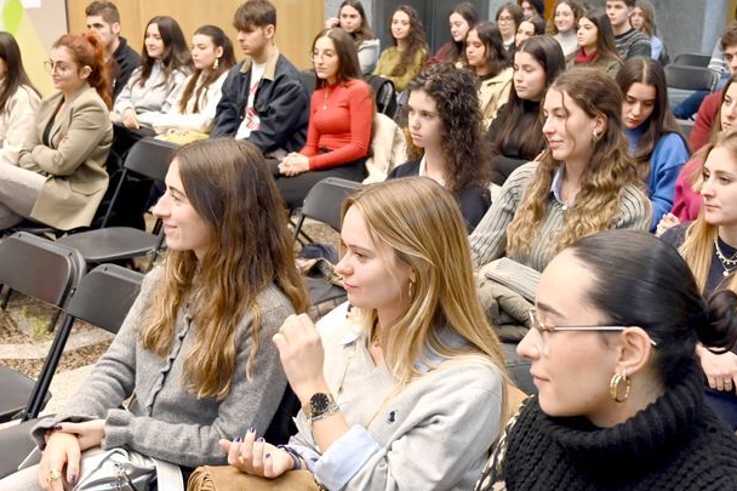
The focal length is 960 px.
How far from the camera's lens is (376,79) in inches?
265

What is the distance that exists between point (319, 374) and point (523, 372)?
0.81 meters

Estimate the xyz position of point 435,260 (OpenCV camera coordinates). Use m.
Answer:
(0.14, 0.03, 2.00)

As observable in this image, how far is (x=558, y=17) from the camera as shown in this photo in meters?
8.55

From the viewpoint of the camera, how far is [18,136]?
529 cm

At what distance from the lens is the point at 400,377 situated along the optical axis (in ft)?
6.51

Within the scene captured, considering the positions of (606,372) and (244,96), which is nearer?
(606,372)

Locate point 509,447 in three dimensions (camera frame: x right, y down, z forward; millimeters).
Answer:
(240, 344, 1616)

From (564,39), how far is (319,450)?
7143mm

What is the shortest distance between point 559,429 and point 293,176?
4051mm

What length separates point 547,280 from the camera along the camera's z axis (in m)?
1.50

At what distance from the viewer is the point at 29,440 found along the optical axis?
2569 mm

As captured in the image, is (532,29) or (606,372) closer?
(606,372)

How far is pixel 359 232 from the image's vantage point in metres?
2.00

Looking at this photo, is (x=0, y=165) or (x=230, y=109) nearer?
(x=0, y=165)

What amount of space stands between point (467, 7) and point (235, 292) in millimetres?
6203

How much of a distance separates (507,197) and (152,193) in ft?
9.54

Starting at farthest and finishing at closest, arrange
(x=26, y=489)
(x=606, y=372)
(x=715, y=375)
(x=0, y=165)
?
(x=0, y=165)
(x=715, y=375)
(x=26, y=489)
(x=606, y=372)

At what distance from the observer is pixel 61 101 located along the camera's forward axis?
523 cm

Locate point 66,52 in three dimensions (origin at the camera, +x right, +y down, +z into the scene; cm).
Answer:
(-158, -100, 509)

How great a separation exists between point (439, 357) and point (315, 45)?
12.2 ft

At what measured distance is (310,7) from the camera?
32.6 feet

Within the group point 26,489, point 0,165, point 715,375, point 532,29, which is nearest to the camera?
point 26,489
